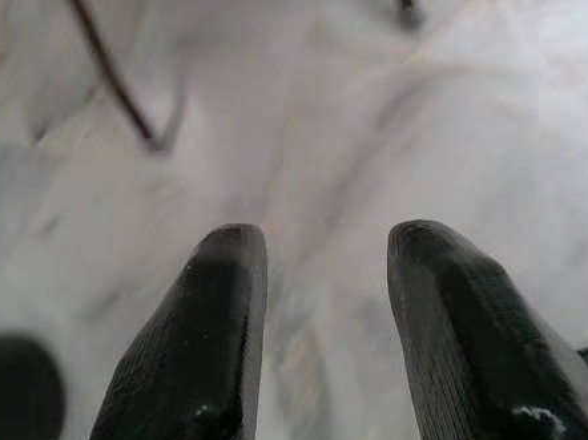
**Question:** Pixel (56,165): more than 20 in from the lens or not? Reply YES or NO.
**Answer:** YES

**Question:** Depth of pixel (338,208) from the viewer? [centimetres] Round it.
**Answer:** 73 cm

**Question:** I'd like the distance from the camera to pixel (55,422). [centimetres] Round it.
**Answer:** 87 cm

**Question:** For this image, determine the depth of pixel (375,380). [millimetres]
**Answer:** 689 mm

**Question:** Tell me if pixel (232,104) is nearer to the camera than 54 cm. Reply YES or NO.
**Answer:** NO

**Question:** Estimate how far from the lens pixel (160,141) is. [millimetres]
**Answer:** 850 mm

